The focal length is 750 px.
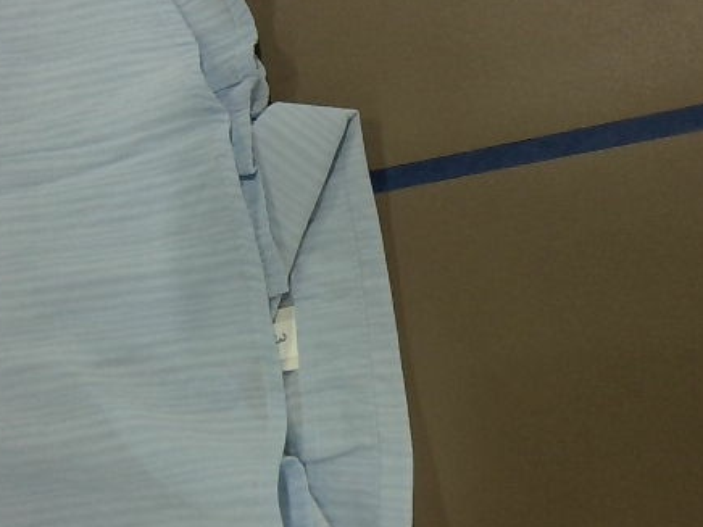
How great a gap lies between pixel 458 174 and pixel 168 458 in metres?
0.163

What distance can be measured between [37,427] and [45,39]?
0.592 feet

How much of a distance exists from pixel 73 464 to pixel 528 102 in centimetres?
23.6

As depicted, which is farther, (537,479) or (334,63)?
(334,63)

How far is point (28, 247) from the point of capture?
1.138ft

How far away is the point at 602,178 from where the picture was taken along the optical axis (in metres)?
0.276

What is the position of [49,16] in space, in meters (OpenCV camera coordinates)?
(-0.145, -0.119, 0.367)

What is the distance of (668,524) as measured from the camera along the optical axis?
255mm

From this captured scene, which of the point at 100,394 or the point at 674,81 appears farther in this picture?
the point at 100,394

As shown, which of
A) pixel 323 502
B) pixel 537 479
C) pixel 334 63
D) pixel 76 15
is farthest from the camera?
pixel 76 15

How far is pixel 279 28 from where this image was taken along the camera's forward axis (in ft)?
1.075

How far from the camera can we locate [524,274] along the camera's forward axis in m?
0.281

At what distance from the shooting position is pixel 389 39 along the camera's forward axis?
0.311 metres

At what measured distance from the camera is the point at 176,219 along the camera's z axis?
0.328 metres

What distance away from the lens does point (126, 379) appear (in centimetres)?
32.4

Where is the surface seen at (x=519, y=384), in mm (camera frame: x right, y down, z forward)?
(63, 45, 276)

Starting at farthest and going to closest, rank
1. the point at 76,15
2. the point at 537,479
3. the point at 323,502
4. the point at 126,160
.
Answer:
the point at 76,15
the point at 126,160
the point at 323,502
the point at 537,479

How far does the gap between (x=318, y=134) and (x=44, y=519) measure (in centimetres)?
19.4

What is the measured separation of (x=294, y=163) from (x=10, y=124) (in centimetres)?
14.7

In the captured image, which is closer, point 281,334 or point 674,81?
point 674,81

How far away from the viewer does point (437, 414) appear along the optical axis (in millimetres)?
284

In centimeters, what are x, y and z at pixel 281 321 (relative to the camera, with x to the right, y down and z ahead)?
(-2.8, 2.4, 30.9)

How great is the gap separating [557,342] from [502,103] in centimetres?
9.6
